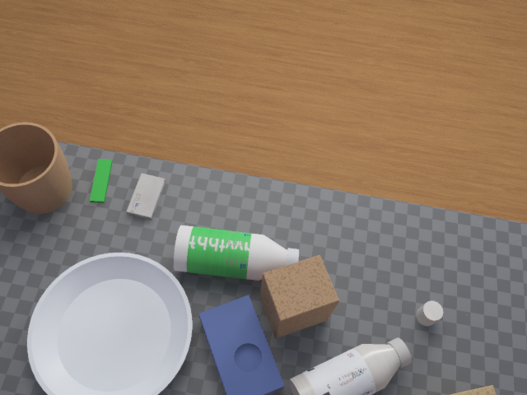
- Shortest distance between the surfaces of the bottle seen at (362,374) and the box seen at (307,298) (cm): 4.3 cm
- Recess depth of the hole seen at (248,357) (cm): 0.7 cm
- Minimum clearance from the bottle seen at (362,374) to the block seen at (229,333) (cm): 0.7 cm
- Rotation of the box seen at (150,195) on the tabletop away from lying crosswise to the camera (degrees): 77°
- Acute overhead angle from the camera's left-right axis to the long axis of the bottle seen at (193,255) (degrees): 6°
